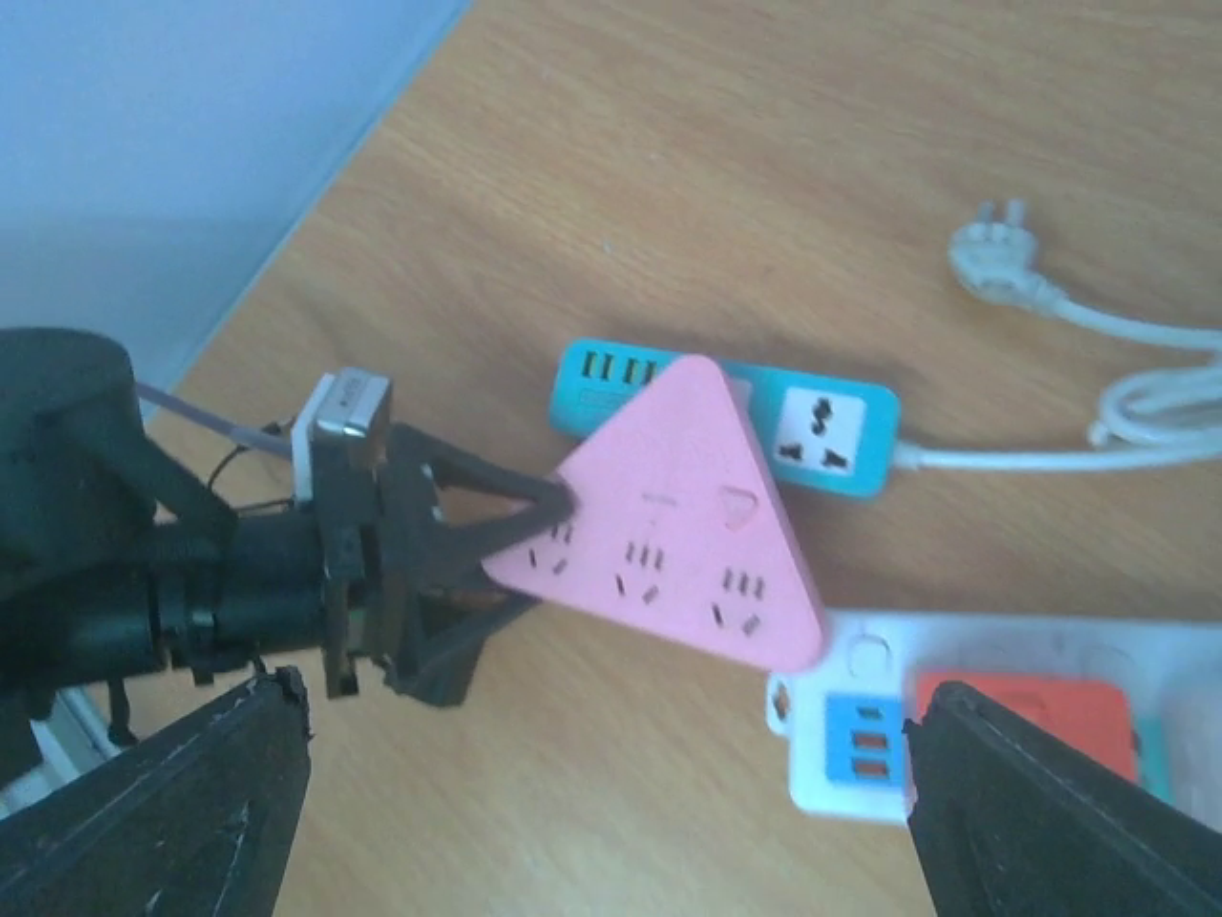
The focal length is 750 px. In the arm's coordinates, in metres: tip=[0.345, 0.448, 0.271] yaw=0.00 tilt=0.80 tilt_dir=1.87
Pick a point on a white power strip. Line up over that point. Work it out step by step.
White power strip: pixel (1159, 660)
Where the gripper would land: (784, 696)
Gap right in the image ≈ 0.137 m
Gap up in the image ≈ 0.013 m
Image right, in the arm's axes = (cos(yaw), sin(yaw)) = (cos(0.00), sin(0.00)) = (1.000, 0.000)
Image up, in the arm's axes = (-sin(yaw), cos(yaw)) = (0.000, 1.000)
Move = gap right × image right + gap up × image up = 0.137 × (1.000, 0.000) + 0.013 × (0.000, 1.000) = (0.137, 0.013) m
Goal = tip + move = (0.345, 0.448) + (0.137, 0.013) = (0.482, 0.461) m
Distance to move = √(0.137² + 0.013²) = 0.138 m
Lined up to begin with (within 0.02 m)? 0.138 ≥ 0.02, so no
